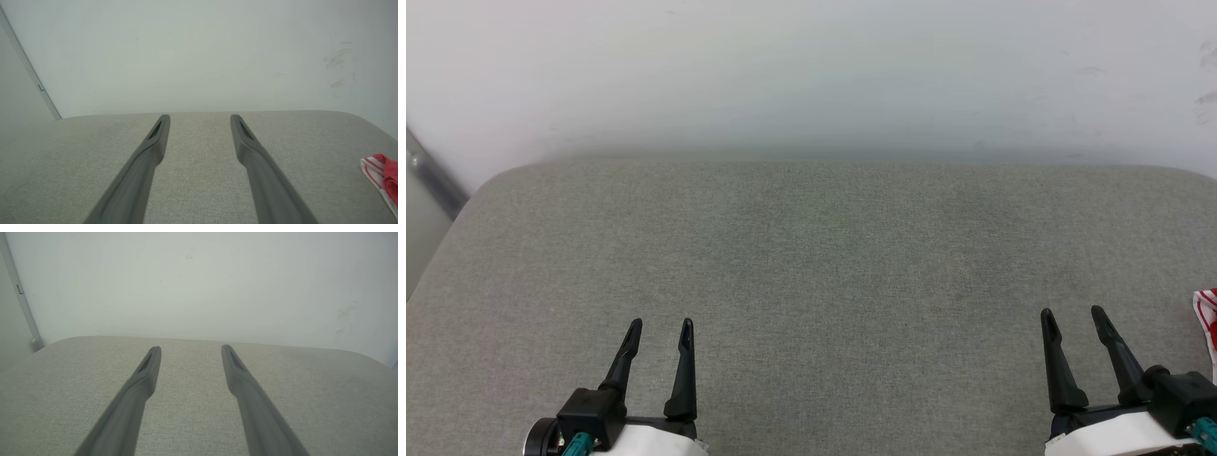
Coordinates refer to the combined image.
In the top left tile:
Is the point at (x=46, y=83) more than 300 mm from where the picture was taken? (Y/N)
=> Y
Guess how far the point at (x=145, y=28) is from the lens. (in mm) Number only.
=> 590
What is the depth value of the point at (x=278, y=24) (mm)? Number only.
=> 503
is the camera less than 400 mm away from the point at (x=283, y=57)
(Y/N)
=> N
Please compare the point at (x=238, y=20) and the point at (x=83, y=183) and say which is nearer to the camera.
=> point at (x=83, y=183)
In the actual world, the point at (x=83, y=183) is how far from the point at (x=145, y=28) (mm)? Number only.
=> 553
